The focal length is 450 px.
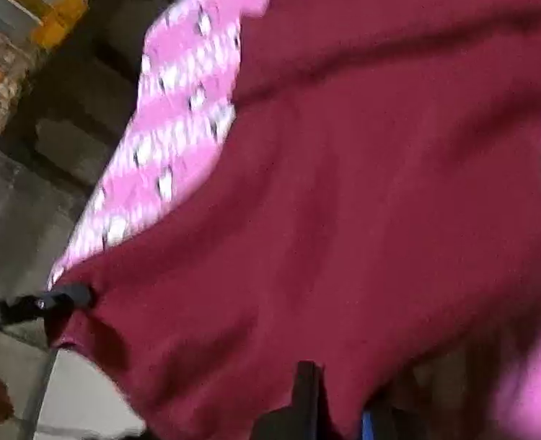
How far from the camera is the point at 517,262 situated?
153mm

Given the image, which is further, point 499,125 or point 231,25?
point 231,25

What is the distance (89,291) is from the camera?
30.7 centimetres

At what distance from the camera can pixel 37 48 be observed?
1659 millimetres

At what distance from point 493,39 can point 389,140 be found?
0.101m

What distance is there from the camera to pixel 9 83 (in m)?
2.023

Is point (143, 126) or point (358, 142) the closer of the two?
point (358, 142)

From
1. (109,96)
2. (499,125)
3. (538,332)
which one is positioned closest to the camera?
(538,332)

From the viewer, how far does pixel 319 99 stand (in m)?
0.372

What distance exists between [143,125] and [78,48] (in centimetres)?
124.6

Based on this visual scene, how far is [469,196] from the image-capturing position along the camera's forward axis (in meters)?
0.180

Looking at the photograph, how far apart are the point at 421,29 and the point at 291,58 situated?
145 mm

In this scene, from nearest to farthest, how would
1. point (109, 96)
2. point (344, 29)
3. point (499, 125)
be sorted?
point (499, 125) < point (344, 29) < point (109, 96)

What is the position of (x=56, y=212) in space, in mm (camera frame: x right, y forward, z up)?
(-1277, 2424, 67)

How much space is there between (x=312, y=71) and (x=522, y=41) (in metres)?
0.202

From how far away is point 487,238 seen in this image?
0.534 ft

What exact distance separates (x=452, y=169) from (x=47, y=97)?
68.14 inches

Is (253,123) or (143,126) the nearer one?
(253,123)

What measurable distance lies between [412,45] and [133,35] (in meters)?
2.330

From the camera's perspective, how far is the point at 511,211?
6.57 inches

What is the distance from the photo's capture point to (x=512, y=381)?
0.154m

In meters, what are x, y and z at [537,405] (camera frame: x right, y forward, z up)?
(0.105, 0.142, -0.073)

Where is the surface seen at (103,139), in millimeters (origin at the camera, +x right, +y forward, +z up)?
(-690, 1717, 336)
